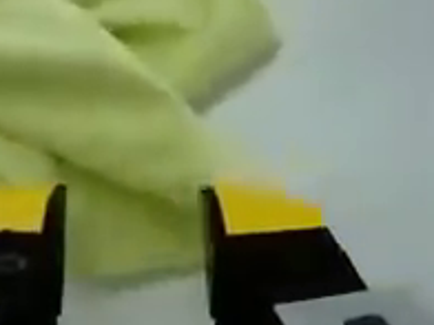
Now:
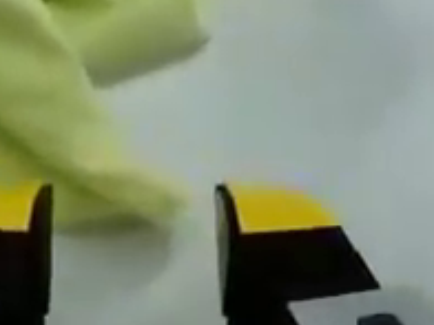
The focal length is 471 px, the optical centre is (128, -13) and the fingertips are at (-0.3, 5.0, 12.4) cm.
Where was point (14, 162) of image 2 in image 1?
[141, 215]
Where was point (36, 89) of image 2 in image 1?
[150, 141]
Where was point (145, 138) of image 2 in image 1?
[257, 154]
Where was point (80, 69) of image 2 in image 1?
[183, 106]
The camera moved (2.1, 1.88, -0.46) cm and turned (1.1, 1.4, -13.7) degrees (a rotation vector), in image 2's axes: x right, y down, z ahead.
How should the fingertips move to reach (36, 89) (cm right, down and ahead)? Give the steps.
Match in image 1: (150, 141)
Lens distortion: small
Without the rotation = (150, 141) rotated by (-1.1, -1.4, 13.7) degrees = (100, 150)
Parallax in x = 100 - 36 = 64 px
Pixels from centre = 100 - 128 = -28 px
Depth = (focal length · move right - pixels from centre · move ahead) / parallax = (471 · 2.1 - (-28) · (-0.46)) / 64 = (989.1 - 12.88) / 64 = 976.22 / 64 = 15.3 cm
Right of the camera ≈ -3.1 cm
Down from the camera ≈ 3.4 cm
From the fingertips = (right, down, depth) - fingertips = (-3.1, 3.4, 15.3) - (-0.3, 5.0, 12.4) = (-2.8, -1.6, 2.9) cm
If I closed now, would that point be between the fingertips? no
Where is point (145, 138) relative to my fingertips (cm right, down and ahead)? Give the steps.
Match in image 1: (257, 154)
Lens distortion: too large to triangulate
Depth by eye ≈ 16.7 cm
Right of the camera ≈ 0.6 cm
Down from the camera ≈ 5.6 cm
From the fingertips = (right, down, depth) - fingertips = (0.6, 5.6, 16.7) - (-0.3, 5.0, 12.4) = (0.9, 0.6, 4.3) cm
If I closed now, would that point be between the fingertips? no
